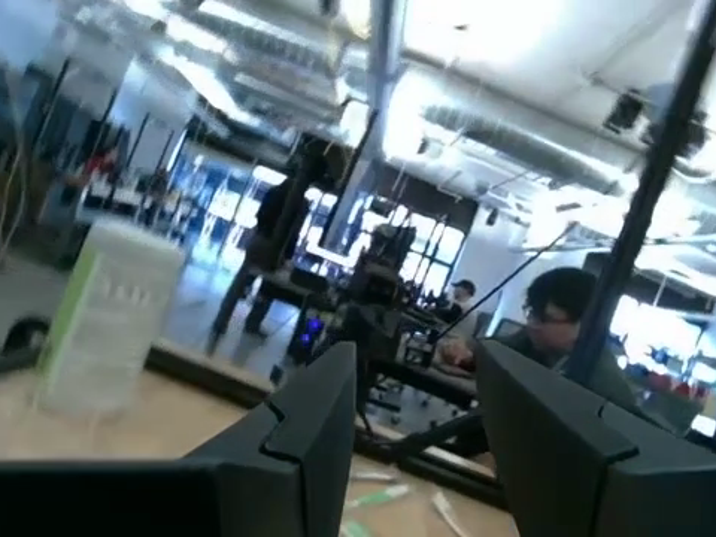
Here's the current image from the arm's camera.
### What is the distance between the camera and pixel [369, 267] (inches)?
Estimated at 25.6 in.

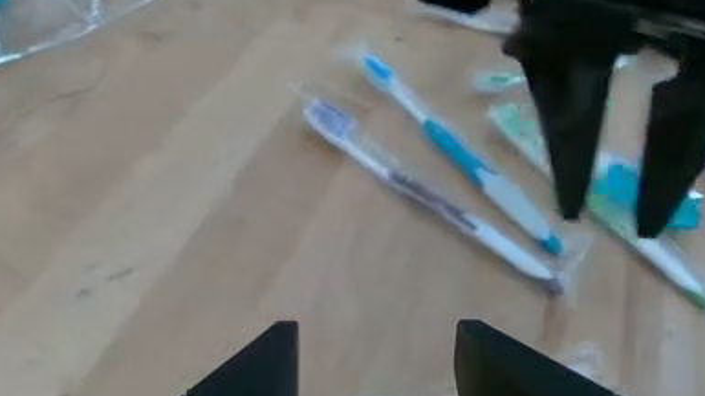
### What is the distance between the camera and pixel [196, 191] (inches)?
Estimated at 12.2 in.

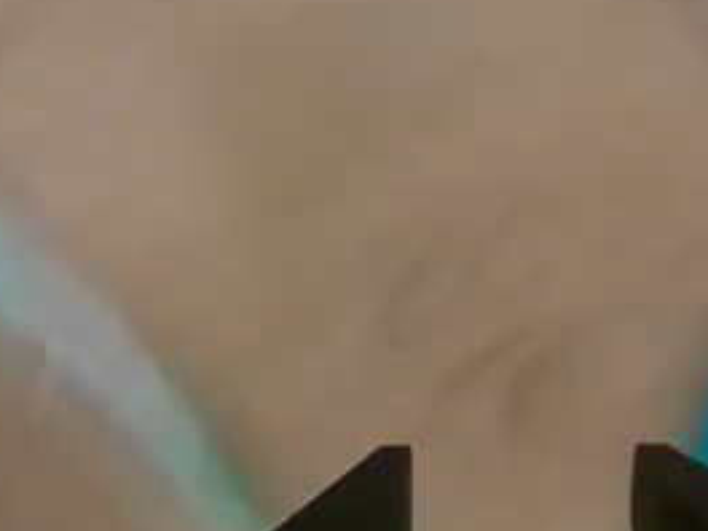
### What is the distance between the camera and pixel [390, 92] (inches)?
Estimated at 6.6 in.

